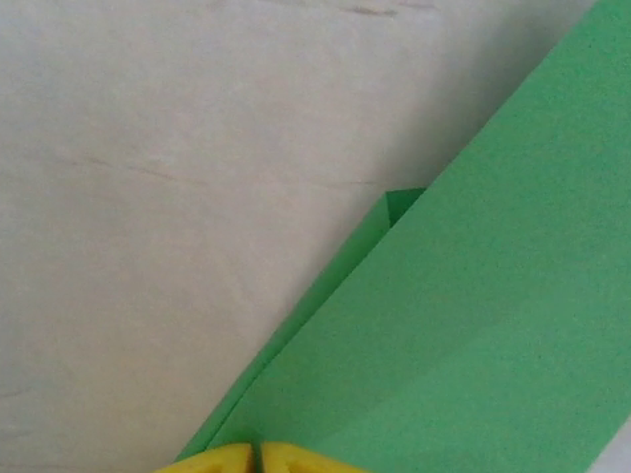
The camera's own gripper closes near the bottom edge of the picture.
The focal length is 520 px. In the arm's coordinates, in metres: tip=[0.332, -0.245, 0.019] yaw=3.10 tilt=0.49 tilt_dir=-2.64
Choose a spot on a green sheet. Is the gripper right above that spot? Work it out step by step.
Green sheet: pixel (488, 347)
Where the gripper would land: (251, 467)
Offset right in the picture ≈ 0.049 m
Offset up in the picture ≈ 0.017 m
Picture right, in the arm's axes = (cos(yaw), sin(yaw)) = (cos(3.10), sin(3.10)) = (-0.999, 0.042)
Picture up, in the arm's axes = (-sin(yaw), cos(yaw)) = (-0.042, -0.999)
Move = offset right × picture right + offset up × picture up = 0.049 × (-0.999, 0.042) + 0.017 × (-0.042, -0.999) = (-0.050, -0.015) m
Goal = tip + move = (0.332, -0.245) + (-0.050, -0.015) = (0.282, -0.260) m
Length of the move = √((-0.050)² + (-0.015)²) = 0.052 m
Lined up (within 0.02 m)? 0.052 ≥ 0.02, so no
